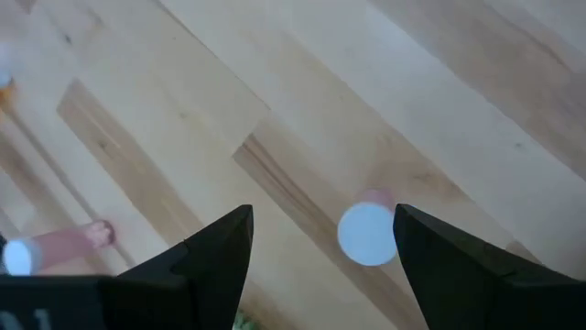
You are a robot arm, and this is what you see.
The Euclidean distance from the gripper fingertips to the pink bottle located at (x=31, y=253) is 208 mm.
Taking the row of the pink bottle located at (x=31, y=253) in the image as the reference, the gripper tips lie above it.
